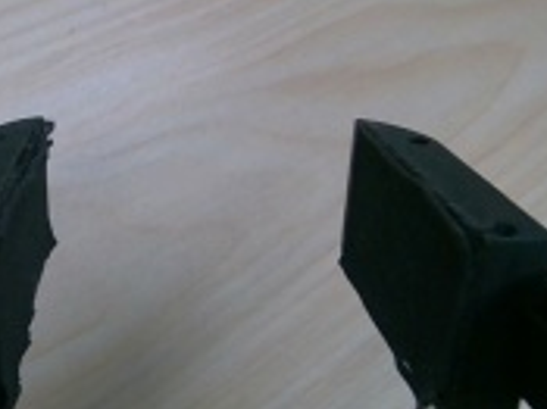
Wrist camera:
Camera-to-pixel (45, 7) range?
15.4 centimeters.
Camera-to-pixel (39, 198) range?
9.1 centimeters.
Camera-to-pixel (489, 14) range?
19.0 centimeters.
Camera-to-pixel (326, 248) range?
15.1 centimeters.
